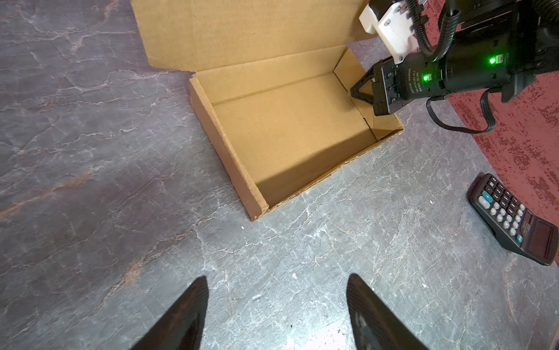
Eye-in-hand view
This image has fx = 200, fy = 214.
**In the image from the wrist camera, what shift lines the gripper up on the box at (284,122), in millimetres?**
right: 10 mm, then up: 17 mm

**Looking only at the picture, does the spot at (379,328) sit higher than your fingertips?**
no

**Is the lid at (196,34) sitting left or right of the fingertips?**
left

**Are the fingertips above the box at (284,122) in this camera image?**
no

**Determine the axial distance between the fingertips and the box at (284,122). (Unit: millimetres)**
240 mm

